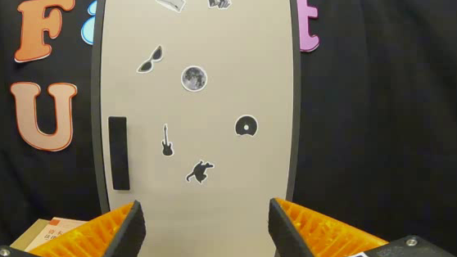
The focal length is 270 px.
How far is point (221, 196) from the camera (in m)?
0.467
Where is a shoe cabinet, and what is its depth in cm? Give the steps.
Location: (198, 115)
Edge pixels: (92, 116), (298, 116)
Apparent size = 298 - 92 = 206 px
Physical size ≈ 37.1 cm
Depth = focal length * physical size / apparent size = 270 * 37.1 / 206 = 48.6 cm
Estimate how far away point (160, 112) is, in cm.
44.6
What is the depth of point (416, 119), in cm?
84.2
